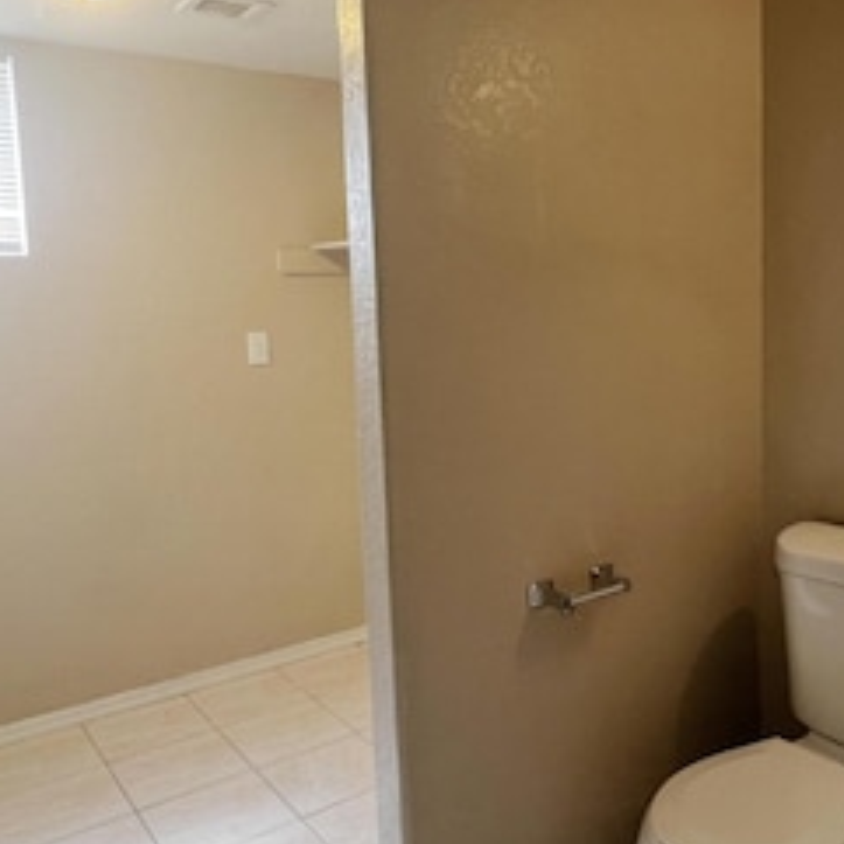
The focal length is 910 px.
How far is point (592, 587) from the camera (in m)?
1.788
